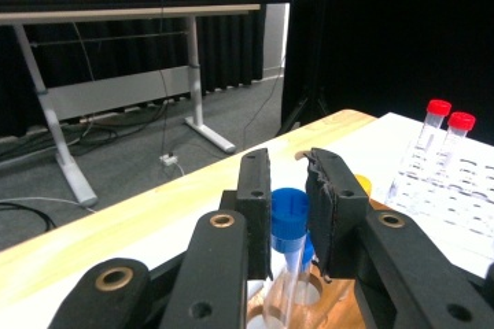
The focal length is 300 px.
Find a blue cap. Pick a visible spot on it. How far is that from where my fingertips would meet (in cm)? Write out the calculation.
Where the fingertips would meet: pixel (288, 182), depth ≈ 11.2 cm
Blue cap: pixel (290, 203), depth ≈ 9.0 cm
Forward = object depth - fingertip depth = 9.0 - 11.2 = -2.2 cm
Right of the fingertips ≈ -0.1 cm
Down from the fingertips ≈ 0.5 cm
Straight-line distance = √(forward² + right² + down²) = √((-2.2)² + (-0.1)² + 0.5²) = 2.3 cm
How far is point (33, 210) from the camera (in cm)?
122.4
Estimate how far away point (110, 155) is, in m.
1.595
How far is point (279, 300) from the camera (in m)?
0.102
